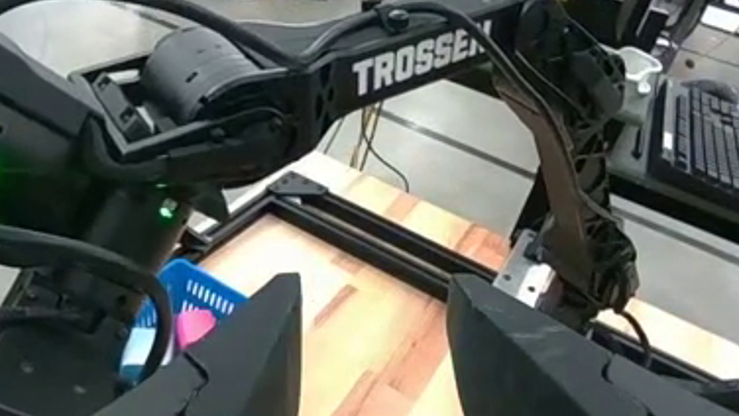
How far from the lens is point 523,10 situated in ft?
1.23

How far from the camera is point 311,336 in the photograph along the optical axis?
2.093 feet

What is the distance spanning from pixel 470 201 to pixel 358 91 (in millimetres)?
2232

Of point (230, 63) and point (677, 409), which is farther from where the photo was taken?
point (230, 63)

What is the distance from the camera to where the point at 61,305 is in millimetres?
263

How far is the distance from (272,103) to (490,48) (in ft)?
0.46

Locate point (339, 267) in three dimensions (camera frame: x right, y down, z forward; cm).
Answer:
(-3.7, 6.9, 73.8)

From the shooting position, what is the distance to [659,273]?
2451 mm

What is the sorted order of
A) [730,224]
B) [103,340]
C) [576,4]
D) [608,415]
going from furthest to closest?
[576,4] → [730,224] → [103,340] → [608,415]

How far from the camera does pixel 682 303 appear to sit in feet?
7.62

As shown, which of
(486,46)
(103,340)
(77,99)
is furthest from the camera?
(486,46)

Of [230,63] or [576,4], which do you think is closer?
[230,63]

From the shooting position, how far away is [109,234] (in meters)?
0.26

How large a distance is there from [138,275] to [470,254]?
1.923 feet

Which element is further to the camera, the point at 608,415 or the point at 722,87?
the point at 722,87

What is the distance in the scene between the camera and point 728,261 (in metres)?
2.64

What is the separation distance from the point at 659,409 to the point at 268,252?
0.68 meters

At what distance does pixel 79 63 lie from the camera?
2846 mm

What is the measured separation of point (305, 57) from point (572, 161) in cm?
29.0

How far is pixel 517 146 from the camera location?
3.01m

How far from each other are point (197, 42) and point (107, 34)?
327.2cm

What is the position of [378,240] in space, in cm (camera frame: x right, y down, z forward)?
(0.9, 3.9, 78.6)

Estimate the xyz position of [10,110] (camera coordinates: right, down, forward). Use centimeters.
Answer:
(-13.4, -3.6, 22.6)
